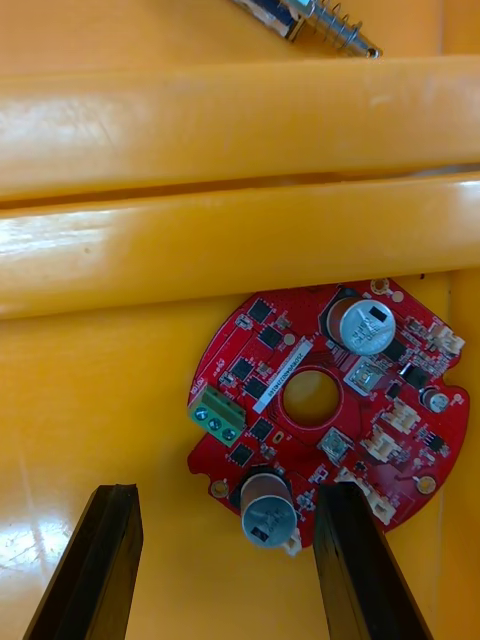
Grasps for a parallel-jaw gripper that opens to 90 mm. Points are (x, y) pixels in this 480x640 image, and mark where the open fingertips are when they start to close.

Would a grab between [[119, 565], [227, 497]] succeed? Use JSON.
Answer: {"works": false, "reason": "misses"}

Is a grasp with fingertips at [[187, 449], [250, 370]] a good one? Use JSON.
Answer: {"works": true}

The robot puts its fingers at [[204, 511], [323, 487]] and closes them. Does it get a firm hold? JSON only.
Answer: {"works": true}

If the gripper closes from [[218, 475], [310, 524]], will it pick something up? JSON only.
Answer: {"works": true}

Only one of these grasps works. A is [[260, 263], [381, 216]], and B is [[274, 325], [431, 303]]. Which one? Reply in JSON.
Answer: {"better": "B", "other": "misses"}

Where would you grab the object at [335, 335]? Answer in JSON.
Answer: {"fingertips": [[336, 385], [369, 262]]}

